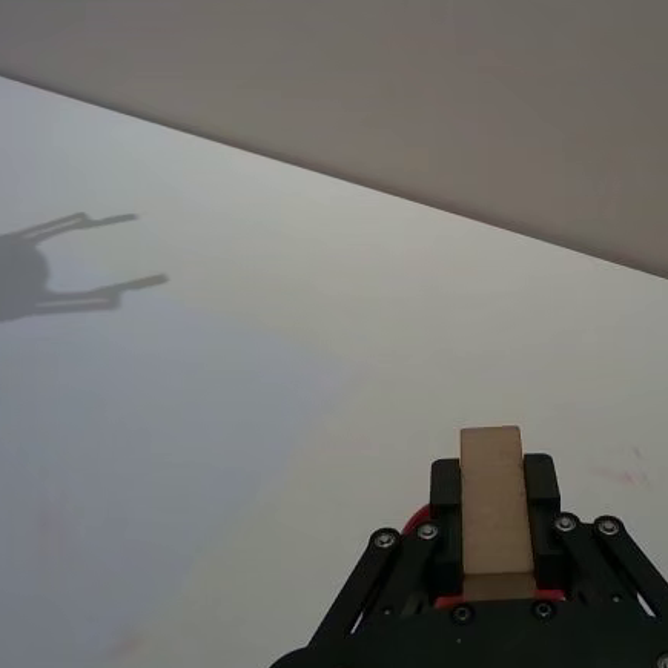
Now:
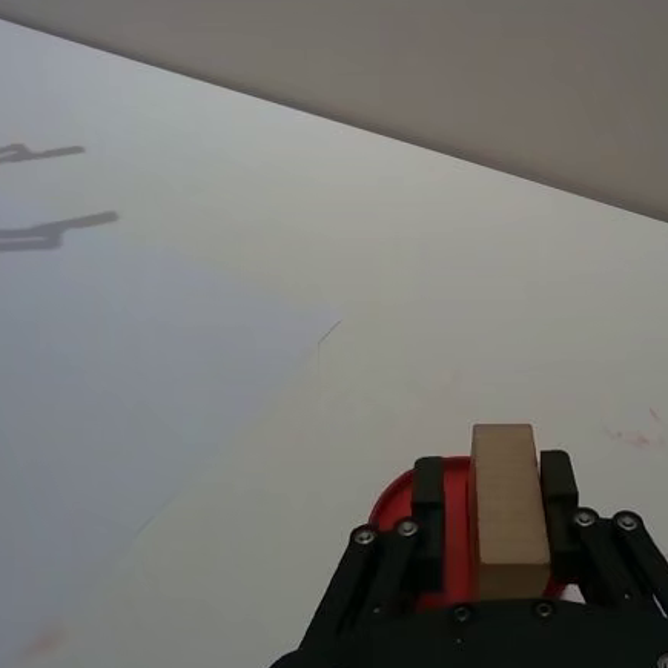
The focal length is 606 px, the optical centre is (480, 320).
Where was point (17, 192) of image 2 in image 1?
[81, 258]
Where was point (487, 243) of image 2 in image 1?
[493, 298]
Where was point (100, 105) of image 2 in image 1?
[148, 174]
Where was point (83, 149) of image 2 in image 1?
[136, 216]
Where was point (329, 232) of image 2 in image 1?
[352, 290]
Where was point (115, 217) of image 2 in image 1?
[166, 279]
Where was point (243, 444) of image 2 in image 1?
[281, 482]
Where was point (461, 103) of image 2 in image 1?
[470, 169]
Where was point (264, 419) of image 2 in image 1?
[298, 461]
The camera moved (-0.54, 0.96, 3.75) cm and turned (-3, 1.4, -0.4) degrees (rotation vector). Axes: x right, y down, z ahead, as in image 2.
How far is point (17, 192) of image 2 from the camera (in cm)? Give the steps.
Match in image 1: (81, 258)
Lens distortion: too large to triangulate
Estimated depth: about 32.0 cm
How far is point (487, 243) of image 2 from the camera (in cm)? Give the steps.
Match in image 1: (493, 298)
Lens distortion: small
Without the rotation = (493, 298) rotated by (3, -1.4, 0.4) degrees = (478, 266)
Parallax in y = 266 - 243 = 23 px
Pixels from centre = 266 - 320 = -54 px
Depth = (focal length * move down - pixels from centre * move ahead) / parallax = (606 * 0.96 - (-54) * 3.75) / 23 = (581.76 - (-202.5)) / 23 = 784.26 / 23 = 34.1 cm
